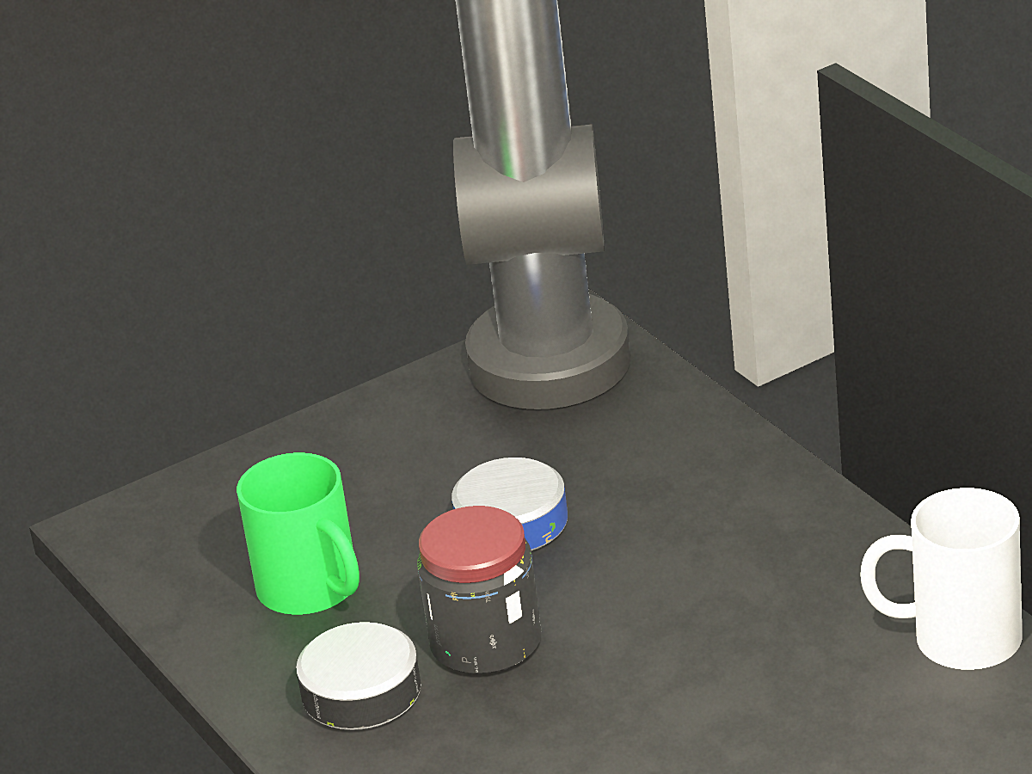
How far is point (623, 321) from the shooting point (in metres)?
2.600

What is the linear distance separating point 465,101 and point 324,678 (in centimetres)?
256.2

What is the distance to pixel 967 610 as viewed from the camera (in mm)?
2216

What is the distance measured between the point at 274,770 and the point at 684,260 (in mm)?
2161

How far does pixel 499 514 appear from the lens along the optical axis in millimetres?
2290

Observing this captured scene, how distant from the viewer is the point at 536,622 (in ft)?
7.546

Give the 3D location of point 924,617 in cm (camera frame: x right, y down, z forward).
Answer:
(28.3, 16.0, 224.4)

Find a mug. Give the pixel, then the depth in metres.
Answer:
(297,533), 2.338 metres

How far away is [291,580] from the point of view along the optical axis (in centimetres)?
236.1

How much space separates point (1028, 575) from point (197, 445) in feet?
5.074

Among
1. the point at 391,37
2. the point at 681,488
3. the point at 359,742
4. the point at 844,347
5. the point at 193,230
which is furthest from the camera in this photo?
the point at 391,37

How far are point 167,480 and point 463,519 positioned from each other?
1.135ft

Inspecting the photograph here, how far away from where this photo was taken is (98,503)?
2524 mm

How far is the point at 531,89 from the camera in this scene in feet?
8.010

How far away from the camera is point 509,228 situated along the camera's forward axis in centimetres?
248.5

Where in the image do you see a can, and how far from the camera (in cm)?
(518, 495), 241.3 cm

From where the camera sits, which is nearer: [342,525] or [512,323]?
[342,525]

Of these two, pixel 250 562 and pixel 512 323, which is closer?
pixel 250 562

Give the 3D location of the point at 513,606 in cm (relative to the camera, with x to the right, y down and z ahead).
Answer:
(-0.2, 15.4, 226.9)
